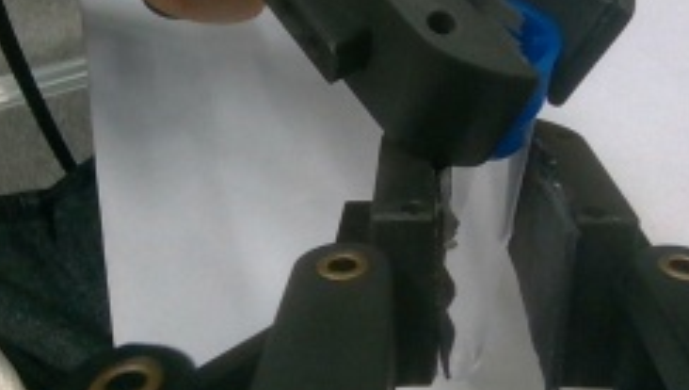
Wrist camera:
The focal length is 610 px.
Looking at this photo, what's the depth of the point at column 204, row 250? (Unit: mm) It's roughly 239 mm from the lens.
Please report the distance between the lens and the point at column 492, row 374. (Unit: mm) The point at column 492, row 374 sits about 196 mm away.
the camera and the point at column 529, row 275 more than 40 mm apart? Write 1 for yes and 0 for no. 1
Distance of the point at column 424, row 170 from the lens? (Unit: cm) Somewhere near 8.1 cm.
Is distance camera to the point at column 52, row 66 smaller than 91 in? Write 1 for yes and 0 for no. 1
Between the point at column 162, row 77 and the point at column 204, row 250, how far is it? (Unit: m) Roughly 0.103 m.
